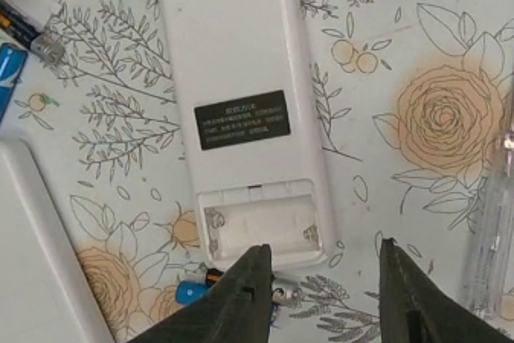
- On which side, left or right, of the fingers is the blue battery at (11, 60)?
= left
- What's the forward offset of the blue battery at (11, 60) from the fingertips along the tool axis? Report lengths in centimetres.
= 12.5
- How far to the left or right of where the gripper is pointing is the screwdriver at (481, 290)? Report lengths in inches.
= right by 2.4
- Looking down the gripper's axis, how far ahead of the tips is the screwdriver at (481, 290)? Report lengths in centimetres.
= 3.8
